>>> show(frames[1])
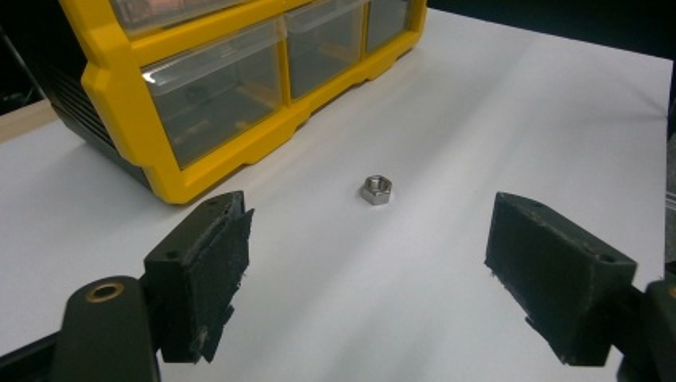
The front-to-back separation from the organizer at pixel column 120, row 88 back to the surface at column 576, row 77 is 24.6 centimeters.
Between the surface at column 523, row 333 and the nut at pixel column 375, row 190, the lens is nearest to the surface at column 523, row 333.
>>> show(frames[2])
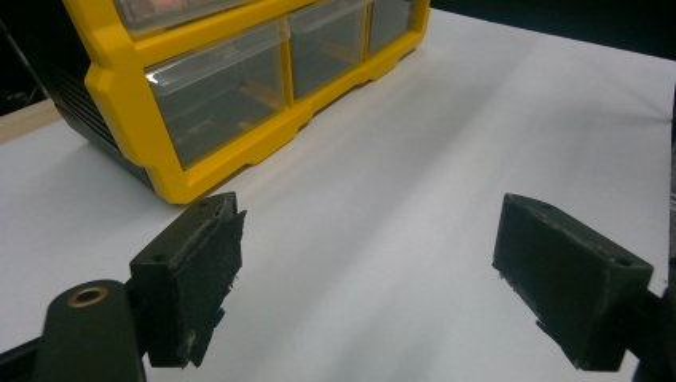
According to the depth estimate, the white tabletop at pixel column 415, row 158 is 31.1 centimeters from the camera.
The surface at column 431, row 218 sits 26.2 centimeters from the camera.
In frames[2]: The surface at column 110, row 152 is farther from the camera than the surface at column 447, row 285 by 3.8 centimeters.
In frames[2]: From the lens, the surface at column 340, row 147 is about 31.9 centimeters away.
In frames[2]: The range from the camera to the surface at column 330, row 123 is 34.5 centimeters.
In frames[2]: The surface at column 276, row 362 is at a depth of 18.8 centimeters.
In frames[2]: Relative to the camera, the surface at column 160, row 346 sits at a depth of 6.7 centimeters.
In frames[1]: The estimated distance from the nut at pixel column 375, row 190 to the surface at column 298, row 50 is 13.9 centimeters.
